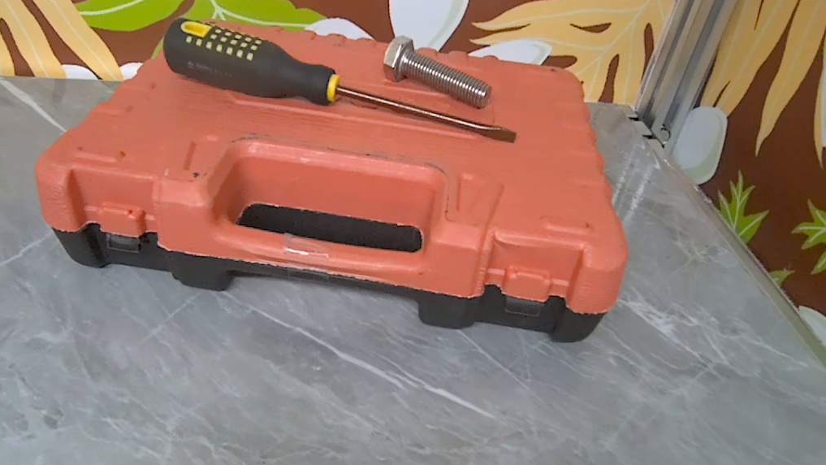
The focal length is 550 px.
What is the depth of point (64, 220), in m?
0.248
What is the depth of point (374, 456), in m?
0.217
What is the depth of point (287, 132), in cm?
27.2
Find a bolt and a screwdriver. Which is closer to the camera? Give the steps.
Bolt: pixel (435, 67), depth ~ 31.4 cm
Screwdriver: pixel (285, 71), depth ~ 28.5 cm
Comparison: 28.5 < 31.4
Closer to the camera: screwdriver
